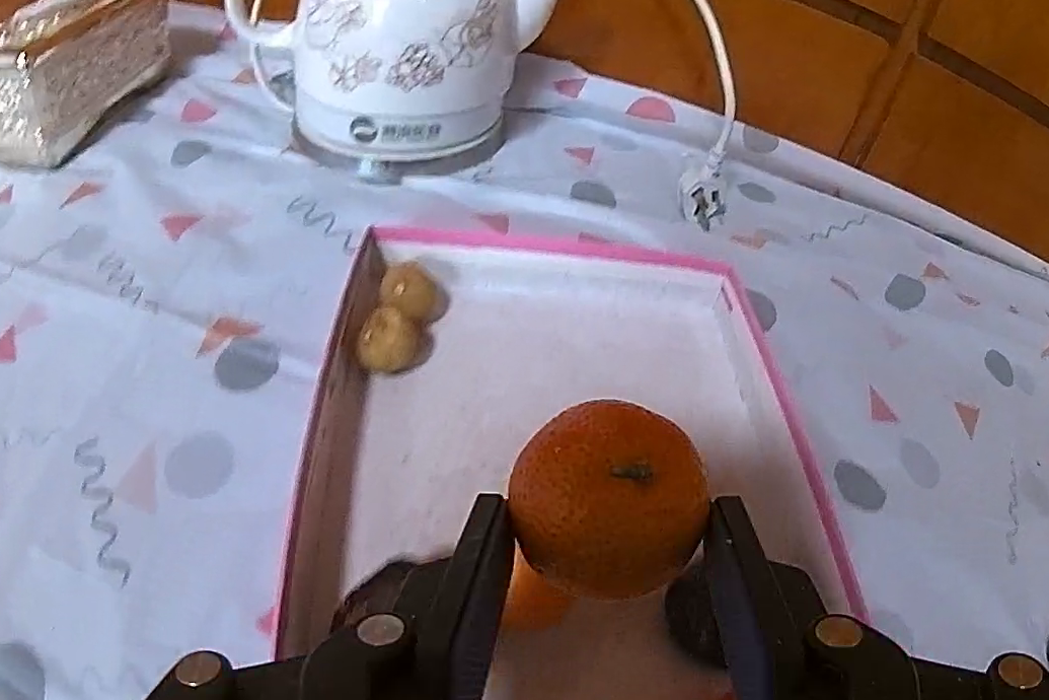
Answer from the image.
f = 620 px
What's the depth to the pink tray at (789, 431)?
Around 25.2 cm

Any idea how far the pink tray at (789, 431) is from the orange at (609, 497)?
Around 16.8 cm

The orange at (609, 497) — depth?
Around 10.3 cm

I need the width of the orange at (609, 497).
Around 3.7 cm

